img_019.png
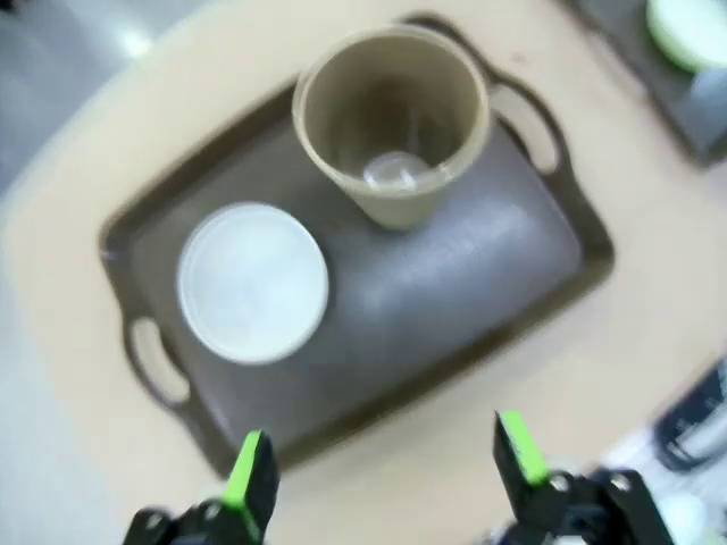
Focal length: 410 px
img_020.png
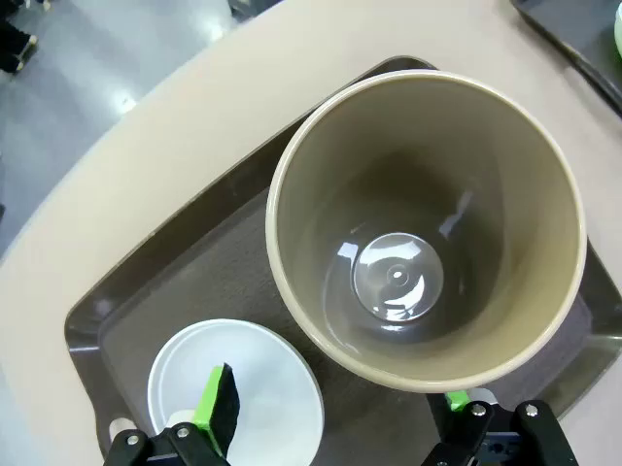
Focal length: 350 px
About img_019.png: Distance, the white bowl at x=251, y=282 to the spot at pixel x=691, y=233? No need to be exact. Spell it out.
Four hundred forty millimetres.
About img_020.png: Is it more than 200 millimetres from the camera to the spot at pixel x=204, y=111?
Yes.
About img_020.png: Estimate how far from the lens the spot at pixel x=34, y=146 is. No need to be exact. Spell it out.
One thousand three hundred twenty millimetres.
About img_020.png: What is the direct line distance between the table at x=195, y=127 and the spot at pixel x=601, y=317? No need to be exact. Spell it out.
Three hundred sixty-six millimetres.
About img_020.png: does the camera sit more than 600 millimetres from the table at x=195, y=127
No.
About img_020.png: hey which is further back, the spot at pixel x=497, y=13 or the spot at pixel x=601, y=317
The spot at pixel x=497, y=13.
